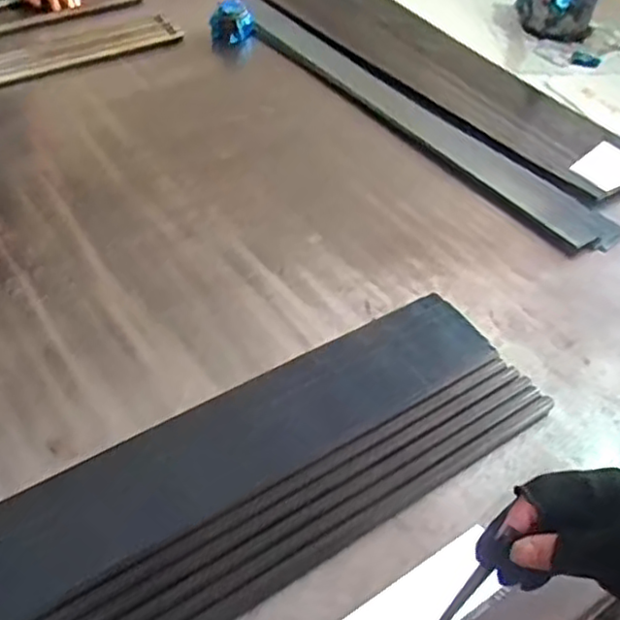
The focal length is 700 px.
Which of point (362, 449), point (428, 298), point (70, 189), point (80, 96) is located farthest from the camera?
point (80, 96)

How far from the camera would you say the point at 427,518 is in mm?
664

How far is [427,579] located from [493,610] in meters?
0.06

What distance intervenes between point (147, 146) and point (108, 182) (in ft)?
0.33

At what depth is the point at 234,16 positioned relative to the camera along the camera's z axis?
4.422ft

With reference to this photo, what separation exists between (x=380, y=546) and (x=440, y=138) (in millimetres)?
695

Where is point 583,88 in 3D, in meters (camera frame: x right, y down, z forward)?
(0.473, -0.381, 1.238)

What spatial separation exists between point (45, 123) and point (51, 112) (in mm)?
34

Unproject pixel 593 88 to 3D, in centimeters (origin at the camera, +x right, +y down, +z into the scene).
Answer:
(48.7, -37.9, 123.0)

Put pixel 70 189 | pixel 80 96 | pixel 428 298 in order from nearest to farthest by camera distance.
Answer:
pixel 428 298 → pixel 70 189 → pixel 80 96

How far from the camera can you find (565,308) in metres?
0.87

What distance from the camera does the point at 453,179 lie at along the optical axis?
3.452ft

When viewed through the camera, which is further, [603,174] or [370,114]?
[370,114]

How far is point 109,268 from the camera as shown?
34.92 inches

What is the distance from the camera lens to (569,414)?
0.75 meters

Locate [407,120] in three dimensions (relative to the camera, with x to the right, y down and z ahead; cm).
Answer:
(15.9, -30.9, 116.6)

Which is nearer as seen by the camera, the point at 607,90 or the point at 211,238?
the point at 211,238

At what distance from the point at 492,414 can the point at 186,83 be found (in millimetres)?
812

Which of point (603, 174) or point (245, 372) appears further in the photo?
point (603, 174)

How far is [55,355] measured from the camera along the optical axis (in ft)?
2.57

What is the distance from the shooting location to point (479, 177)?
1.05 meters

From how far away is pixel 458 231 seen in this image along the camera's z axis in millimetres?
963

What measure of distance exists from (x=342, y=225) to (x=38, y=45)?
80.5 centimetres
